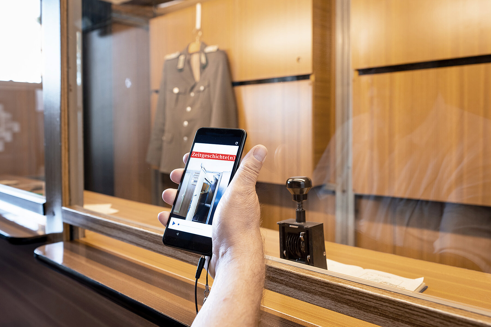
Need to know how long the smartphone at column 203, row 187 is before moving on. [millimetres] It measures roughly 140 mm.
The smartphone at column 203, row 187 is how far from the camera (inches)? It's about 20.7 in away.
